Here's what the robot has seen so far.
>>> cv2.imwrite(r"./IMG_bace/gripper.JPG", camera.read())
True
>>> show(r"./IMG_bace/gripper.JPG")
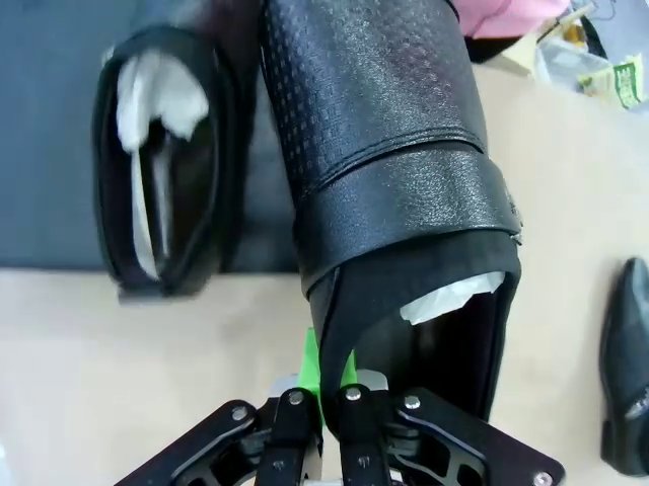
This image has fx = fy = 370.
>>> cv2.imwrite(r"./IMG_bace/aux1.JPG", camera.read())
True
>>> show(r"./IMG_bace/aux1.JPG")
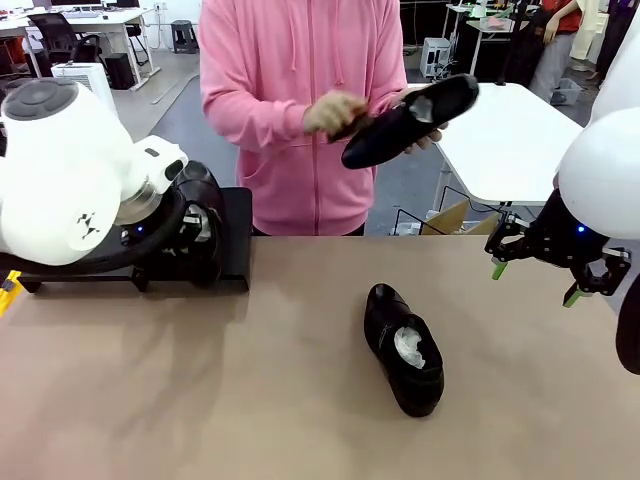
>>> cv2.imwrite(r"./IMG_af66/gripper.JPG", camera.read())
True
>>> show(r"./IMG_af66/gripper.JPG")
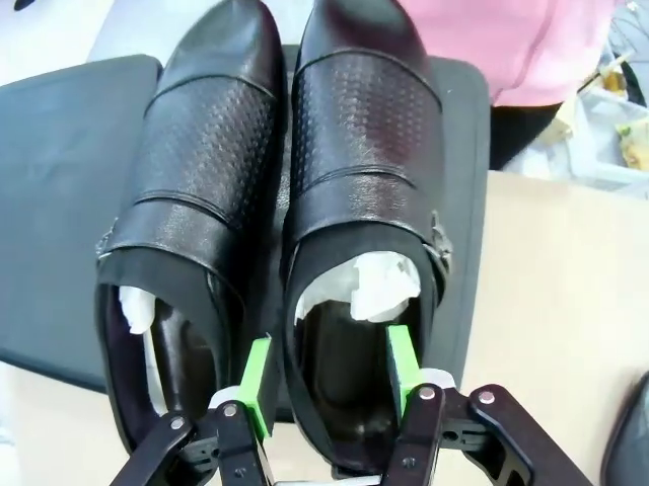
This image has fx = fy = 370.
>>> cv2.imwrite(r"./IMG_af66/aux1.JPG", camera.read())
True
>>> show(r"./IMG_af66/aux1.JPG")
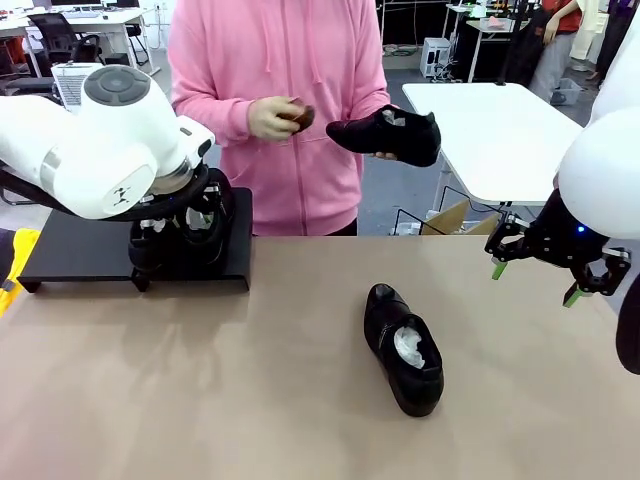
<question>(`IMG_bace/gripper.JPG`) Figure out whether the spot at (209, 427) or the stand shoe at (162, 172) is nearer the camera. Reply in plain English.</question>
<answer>Closer: the spot at (209, 427)</answer>
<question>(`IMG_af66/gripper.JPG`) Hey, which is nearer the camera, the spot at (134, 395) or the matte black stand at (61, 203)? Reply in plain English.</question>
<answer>The spot at (134, 395) is closer to the camera.</answer>
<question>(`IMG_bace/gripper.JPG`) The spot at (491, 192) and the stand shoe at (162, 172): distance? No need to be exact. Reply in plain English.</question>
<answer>Best guess: 7 inches.</answer>
